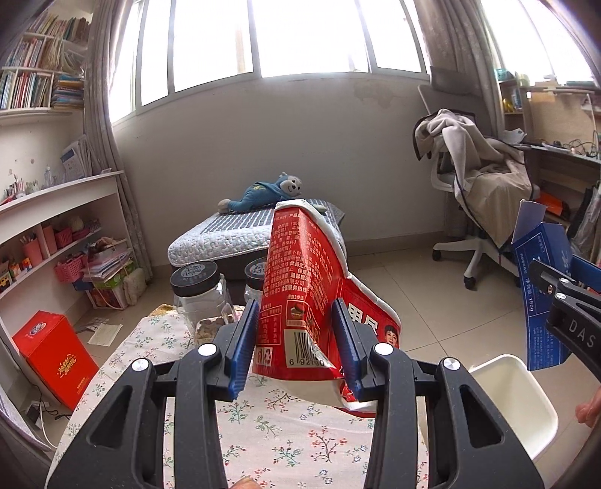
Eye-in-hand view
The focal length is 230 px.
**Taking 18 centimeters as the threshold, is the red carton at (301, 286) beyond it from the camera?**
No.

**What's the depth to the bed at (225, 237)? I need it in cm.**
68.3 centimeters.

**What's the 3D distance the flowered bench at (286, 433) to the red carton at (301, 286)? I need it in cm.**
28.1 centimeters.

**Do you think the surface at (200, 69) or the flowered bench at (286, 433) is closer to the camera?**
The flowered bench at (286, 433).

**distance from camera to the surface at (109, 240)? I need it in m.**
0.968 meters.

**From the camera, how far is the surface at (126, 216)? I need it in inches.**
43.6 inches.

